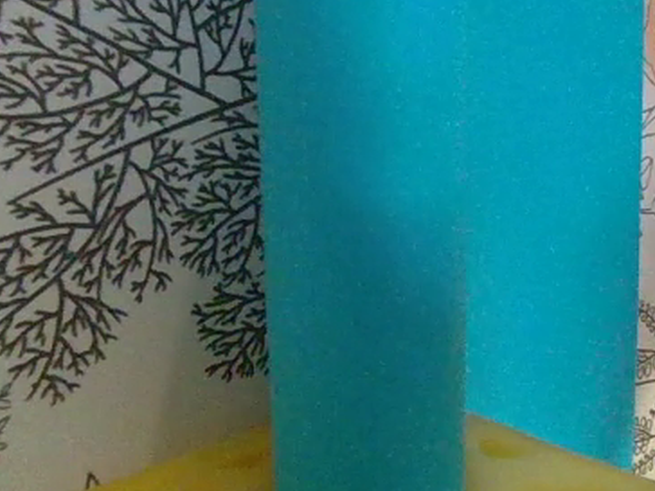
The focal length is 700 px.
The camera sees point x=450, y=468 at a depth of 63 mm.
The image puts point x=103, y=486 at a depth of 77 mm.
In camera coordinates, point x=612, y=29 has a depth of 108 mm.
